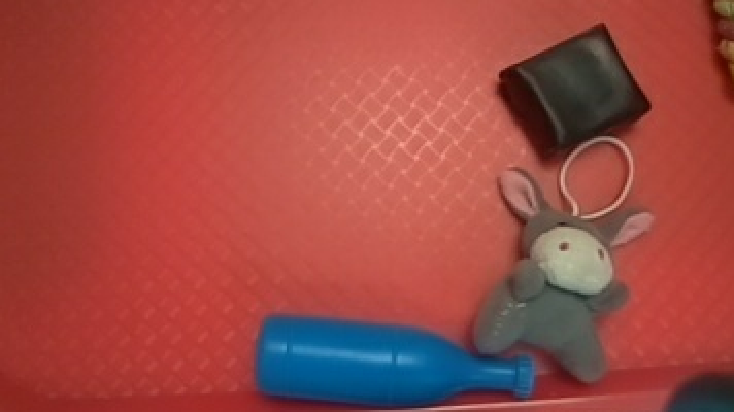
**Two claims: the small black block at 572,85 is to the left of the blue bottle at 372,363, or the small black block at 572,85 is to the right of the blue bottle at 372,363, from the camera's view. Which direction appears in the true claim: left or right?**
right

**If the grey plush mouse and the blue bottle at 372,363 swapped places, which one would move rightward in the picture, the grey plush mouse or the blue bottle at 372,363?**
the blue bottle

